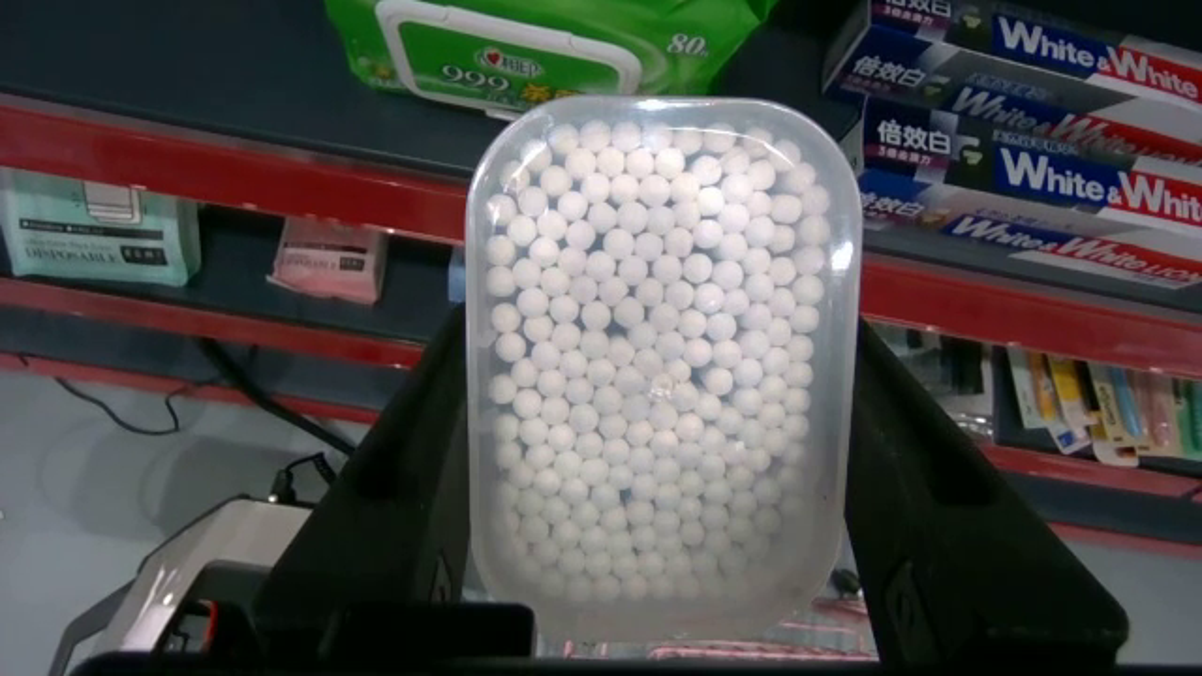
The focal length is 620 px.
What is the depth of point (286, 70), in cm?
33.9
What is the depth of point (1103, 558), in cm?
121.3
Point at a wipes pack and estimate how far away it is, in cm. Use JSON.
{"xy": [494, 55], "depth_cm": 27.7}
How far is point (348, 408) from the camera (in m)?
1.186
